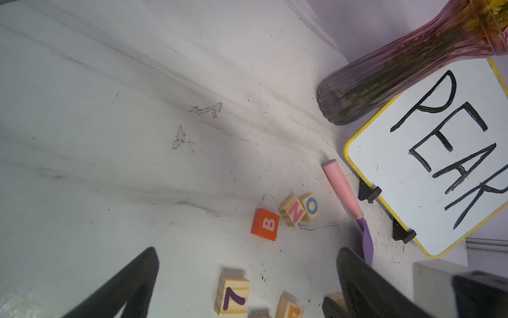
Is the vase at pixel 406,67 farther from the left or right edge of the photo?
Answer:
left
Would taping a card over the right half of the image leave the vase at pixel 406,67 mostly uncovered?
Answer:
no
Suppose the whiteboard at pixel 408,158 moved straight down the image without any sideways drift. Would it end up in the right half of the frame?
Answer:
yes
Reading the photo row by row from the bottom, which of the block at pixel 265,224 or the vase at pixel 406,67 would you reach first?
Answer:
the block
